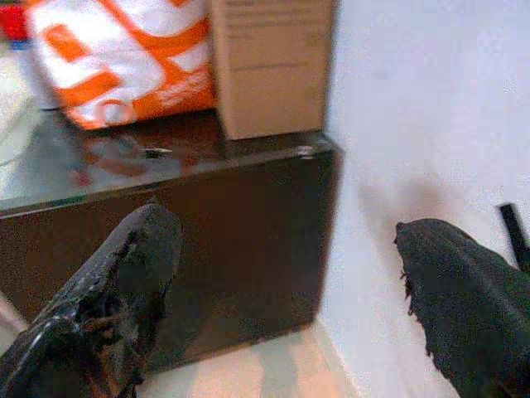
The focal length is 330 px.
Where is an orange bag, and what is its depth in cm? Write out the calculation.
Location: (124, 61)
Edge pixels: (43, 66), (209, 52)
Span in pixels = sqrt((209 - 43)^2 + (66 - 52)^2) = 167 px
Real span ≈ 29.4 cm
Depth = focal length * real span / span in pixels = 330 * 29.4 / 167 = 58.1 cm
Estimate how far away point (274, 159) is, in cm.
54.1
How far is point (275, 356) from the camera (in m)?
0.866
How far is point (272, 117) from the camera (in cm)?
58.4
